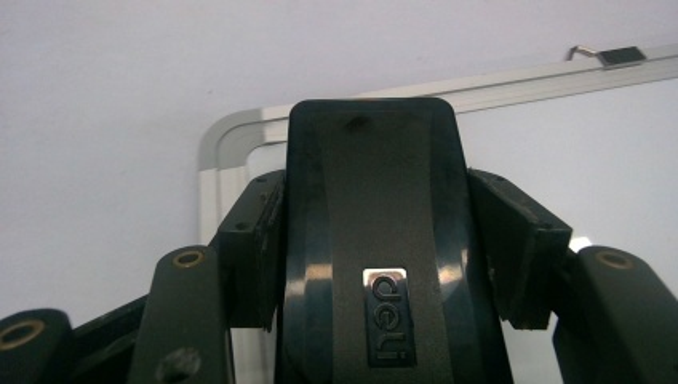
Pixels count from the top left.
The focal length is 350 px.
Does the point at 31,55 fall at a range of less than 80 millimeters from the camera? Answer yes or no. no
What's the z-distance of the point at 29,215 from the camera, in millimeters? The point at 29,215 sits about 131 millimeters away.
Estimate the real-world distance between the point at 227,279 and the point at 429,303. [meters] The distance is about 0.043 meters.
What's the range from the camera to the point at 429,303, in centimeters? The depth is 7.5 centimeters.
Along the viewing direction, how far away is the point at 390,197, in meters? Maybe 0.089 meters.
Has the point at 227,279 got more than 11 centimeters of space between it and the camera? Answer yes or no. no
